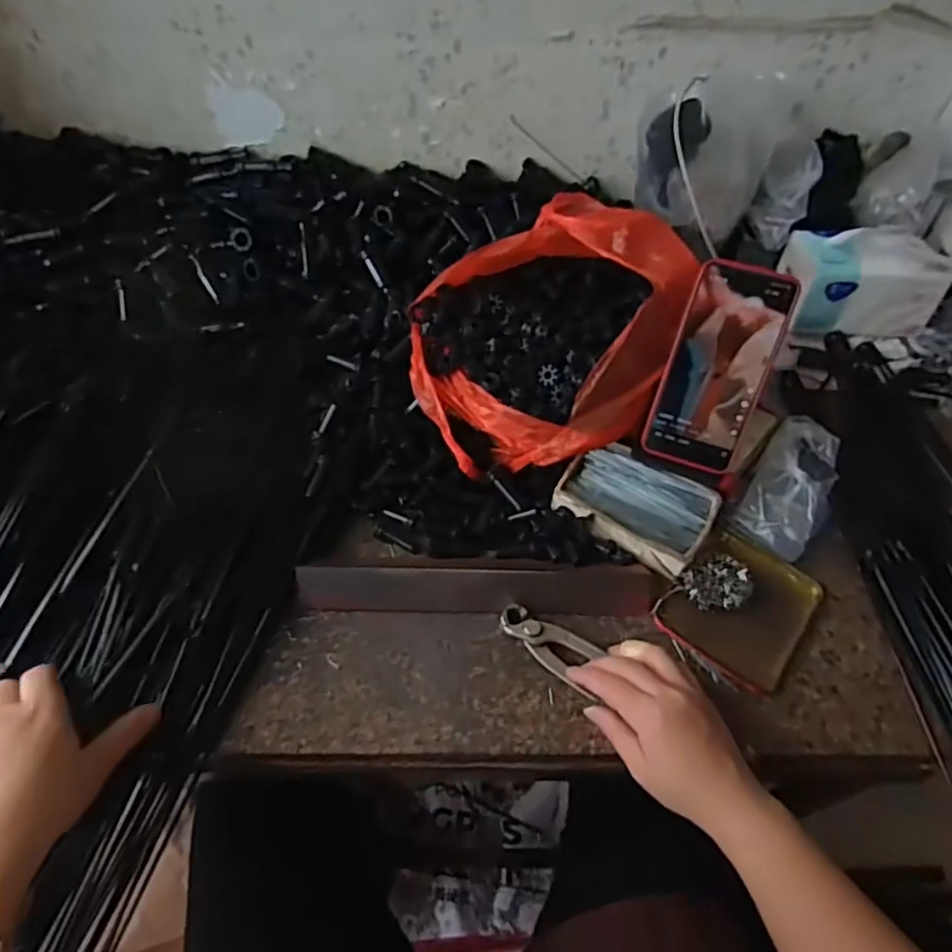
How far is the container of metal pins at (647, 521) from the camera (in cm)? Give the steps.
Edges: (570, 463), (705, 540)
Actual span ≈ 13.7 cm
Apparent span = √((705 - 570)² + (540 - 463)²) = 155 px
Focal length ≈ 620 px
Depth = focal length × actual span / apparent span = 620 × 13.7 / 155 = 54.8 cm
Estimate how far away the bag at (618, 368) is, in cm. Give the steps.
Edges: (410, 313), (683, 313)
Actual span ≈ 25.1 cm
Apparent span = 683 - 410 = 273 px
Depth = focal length × actual span / apparent span = 620 × 25.1 / 273 = 57.0 cm
